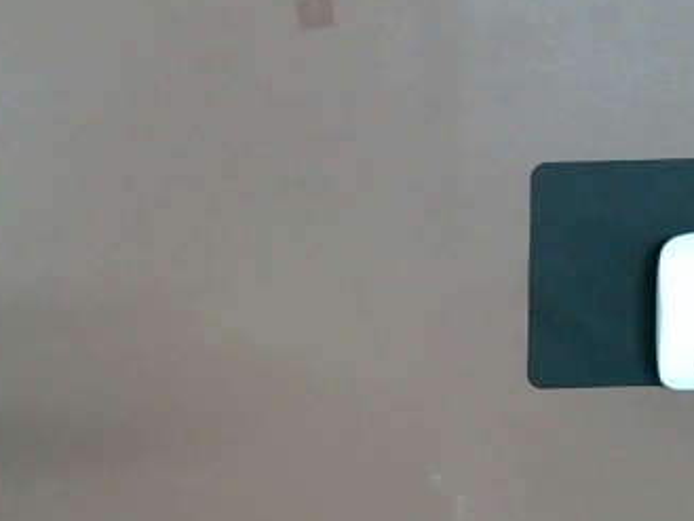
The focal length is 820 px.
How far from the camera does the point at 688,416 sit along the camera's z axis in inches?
24.20

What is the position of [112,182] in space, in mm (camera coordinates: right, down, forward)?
(-163, -54, 559)

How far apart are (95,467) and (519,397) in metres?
0.32

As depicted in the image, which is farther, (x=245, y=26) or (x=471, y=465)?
(x=471, y=465)

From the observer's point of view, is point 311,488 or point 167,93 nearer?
point 167,93

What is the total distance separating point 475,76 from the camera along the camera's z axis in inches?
22.31

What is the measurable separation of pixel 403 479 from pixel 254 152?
0.861 feet

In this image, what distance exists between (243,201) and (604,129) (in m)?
0.25

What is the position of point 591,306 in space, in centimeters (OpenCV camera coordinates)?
(17.3, 3.3, 59.7)

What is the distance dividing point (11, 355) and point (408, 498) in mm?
309

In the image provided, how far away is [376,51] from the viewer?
0.56 m

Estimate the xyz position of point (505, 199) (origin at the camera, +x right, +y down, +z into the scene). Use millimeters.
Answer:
(108, -42, 581)

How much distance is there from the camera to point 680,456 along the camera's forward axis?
619 millimetres

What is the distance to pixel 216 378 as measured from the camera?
58.4cm

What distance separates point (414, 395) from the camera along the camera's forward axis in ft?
1.96

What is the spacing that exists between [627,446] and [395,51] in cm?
33.2

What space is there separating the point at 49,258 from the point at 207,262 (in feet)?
0.37

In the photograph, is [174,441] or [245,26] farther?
[174,441]

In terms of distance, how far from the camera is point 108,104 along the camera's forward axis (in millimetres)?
552

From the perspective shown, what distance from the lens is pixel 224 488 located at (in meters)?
0.60

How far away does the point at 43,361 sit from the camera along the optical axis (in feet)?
1.88
